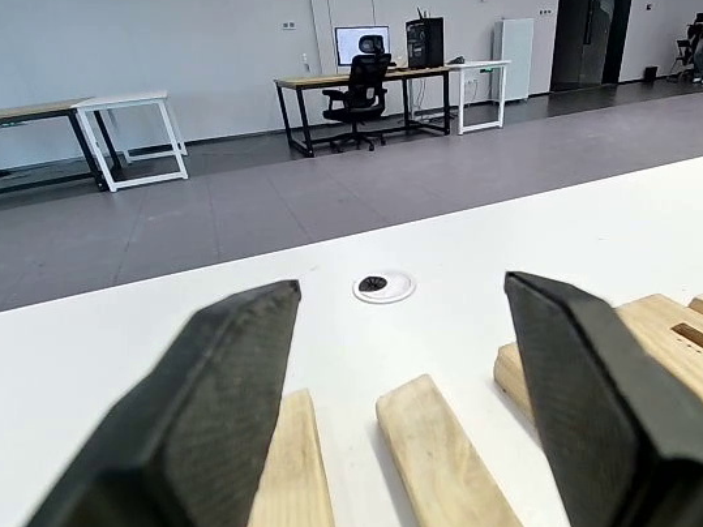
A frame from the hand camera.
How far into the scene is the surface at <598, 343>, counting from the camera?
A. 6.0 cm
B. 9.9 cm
A. 6.0 cm
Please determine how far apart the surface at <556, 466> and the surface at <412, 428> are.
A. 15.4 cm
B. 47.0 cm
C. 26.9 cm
A. 15.4 cm
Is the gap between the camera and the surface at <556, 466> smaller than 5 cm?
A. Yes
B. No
B. No
